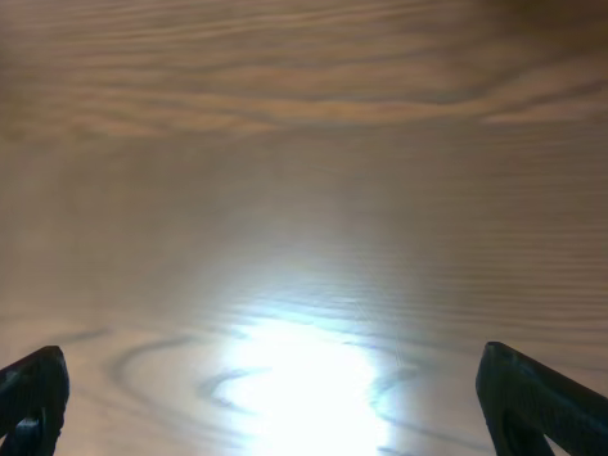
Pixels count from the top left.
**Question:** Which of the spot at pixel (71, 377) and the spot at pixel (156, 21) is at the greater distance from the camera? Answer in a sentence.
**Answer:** Of the pair the spot at pixel (71, 377) and the spot at pixel (156, 21), the one farther out is the spot at pixel (71, 377).

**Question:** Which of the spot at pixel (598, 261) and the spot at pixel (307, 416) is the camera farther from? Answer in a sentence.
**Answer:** In this photo, of the spot at pixel (598, 261) and the spot at pixel (307, 416), the more distant one is the spot at pixel (307, 416).

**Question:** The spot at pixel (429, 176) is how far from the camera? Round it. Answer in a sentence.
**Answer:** The spot at pixel (429, 176) sits 0.31 metres from the camera.

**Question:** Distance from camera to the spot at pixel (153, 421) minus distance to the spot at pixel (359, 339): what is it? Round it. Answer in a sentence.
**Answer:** Compared with the spot at pixel (359, 339), the spot at pixel (153, 421) is farther from the lens by 0.05 metres.

